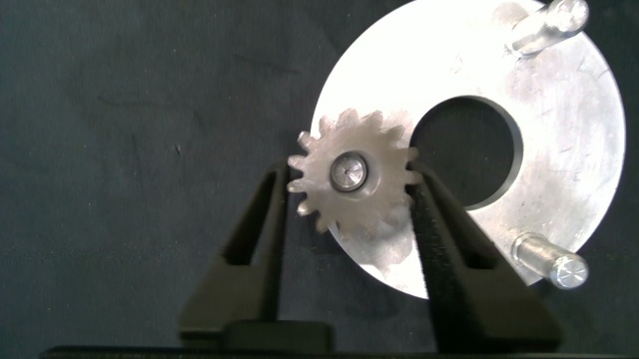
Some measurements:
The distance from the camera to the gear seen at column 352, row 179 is 11.9 cm.
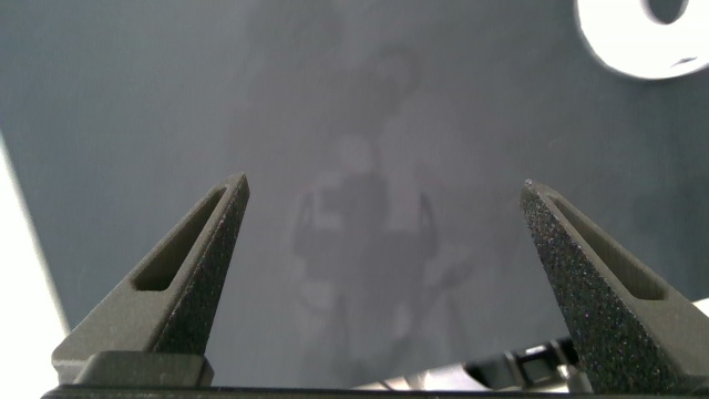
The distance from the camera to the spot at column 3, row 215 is 33.9 cm.
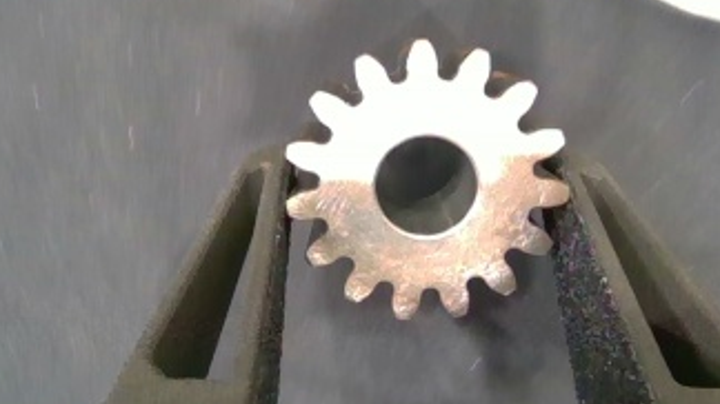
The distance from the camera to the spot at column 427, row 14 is 14.4 cm.
